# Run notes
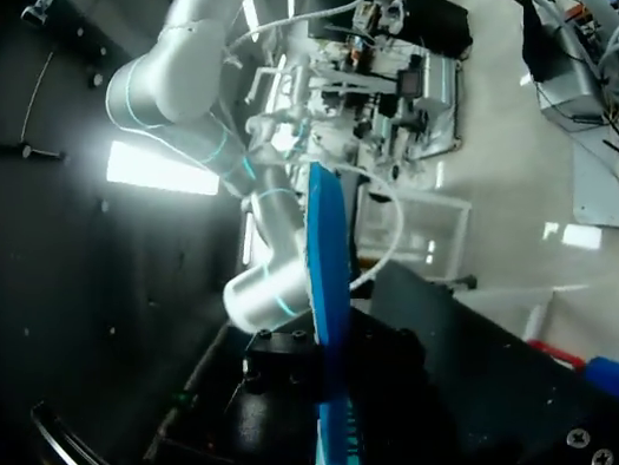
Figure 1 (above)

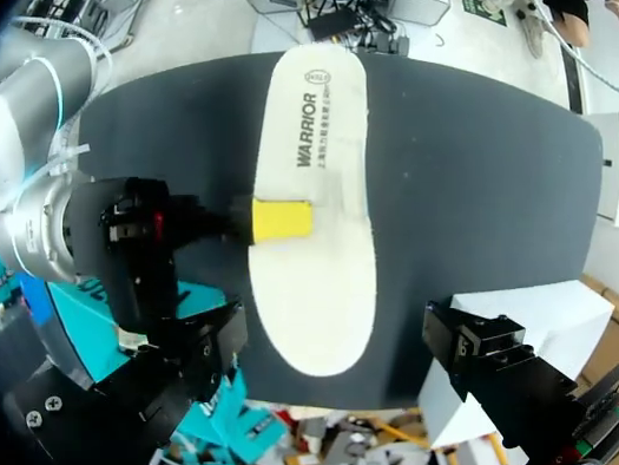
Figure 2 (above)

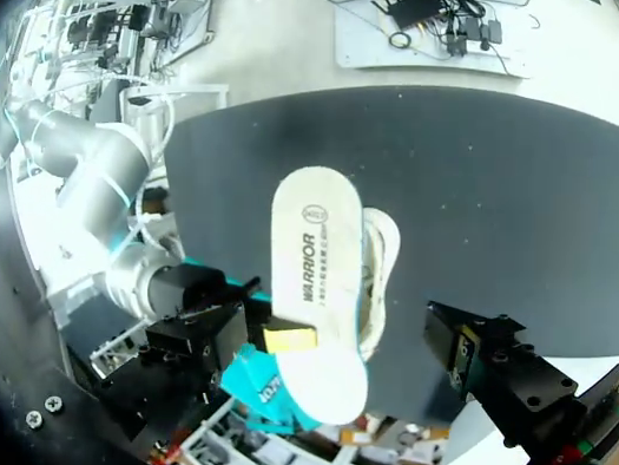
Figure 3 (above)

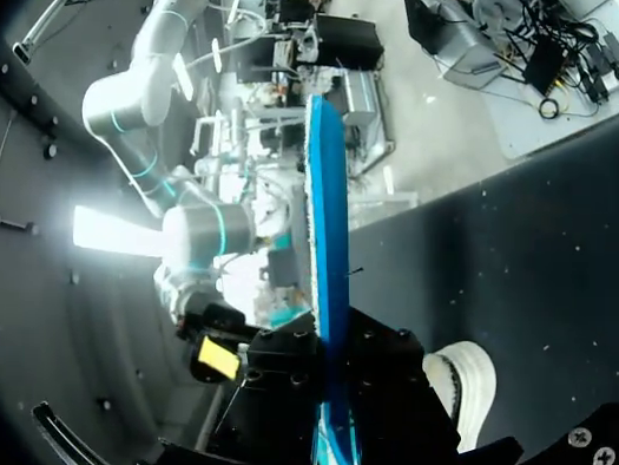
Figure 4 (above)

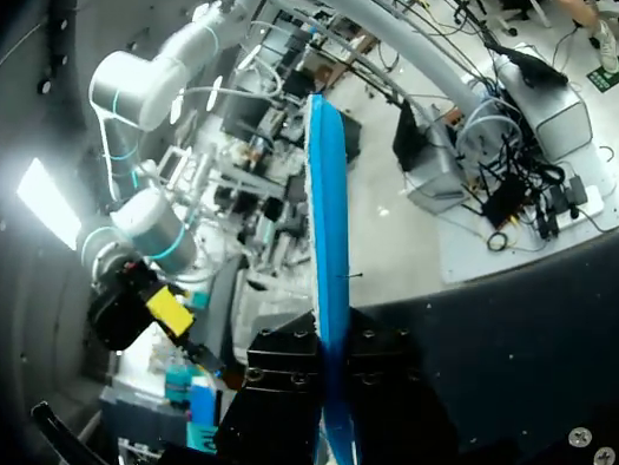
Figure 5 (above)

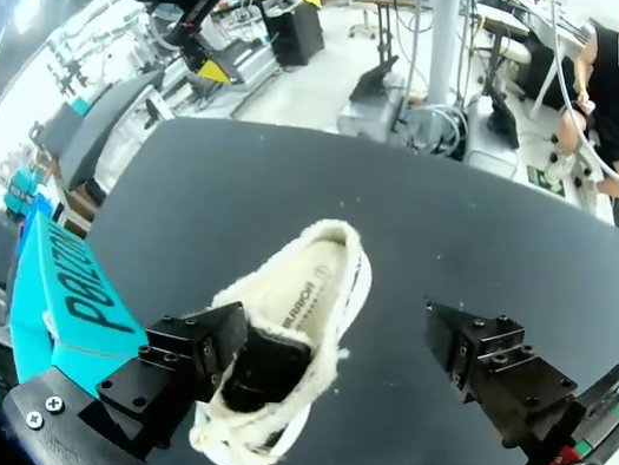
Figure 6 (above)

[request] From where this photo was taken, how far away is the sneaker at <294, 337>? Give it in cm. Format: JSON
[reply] {"estimate_cm": 16}
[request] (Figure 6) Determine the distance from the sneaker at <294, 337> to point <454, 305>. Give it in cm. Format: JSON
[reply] {"estimate_cm": 15}
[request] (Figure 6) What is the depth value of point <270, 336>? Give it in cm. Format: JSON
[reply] {"estimate_cm": 16}
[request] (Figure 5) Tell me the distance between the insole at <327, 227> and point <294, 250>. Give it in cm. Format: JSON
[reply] {"estimate_cm": 238}
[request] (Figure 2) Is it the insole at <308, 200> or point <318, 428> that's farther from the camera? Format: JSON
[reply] {"estimate": "point <318, 428>"}
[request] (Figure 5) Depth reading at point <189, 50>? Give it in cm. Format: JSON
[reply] {"estimate_cm": 38}
